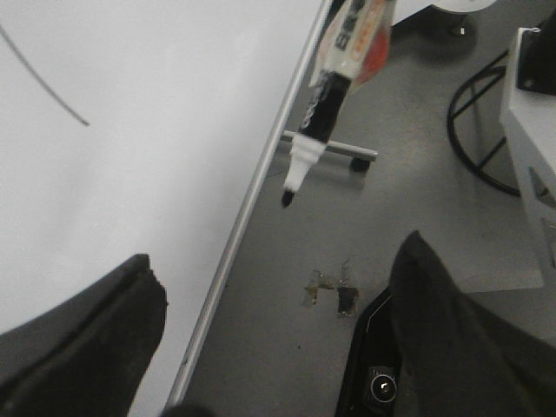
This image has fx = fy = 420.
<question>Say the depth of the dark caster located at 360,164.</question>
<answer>The dark caster located at 360,164 sits about 127 cm away.</answer>
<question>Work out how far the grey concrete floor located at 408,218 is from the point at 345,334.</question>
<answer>Looks like 37 cm.</answer>
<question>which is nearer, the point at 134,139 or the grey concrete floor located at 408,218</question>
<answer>The point at 134,139 is closest.</answer>
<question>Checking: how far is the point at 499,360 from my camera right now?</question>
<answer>Depth: 7 cm.</answer>
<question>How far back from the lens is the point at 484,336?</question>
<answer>Roughly 7 cm.</answer>
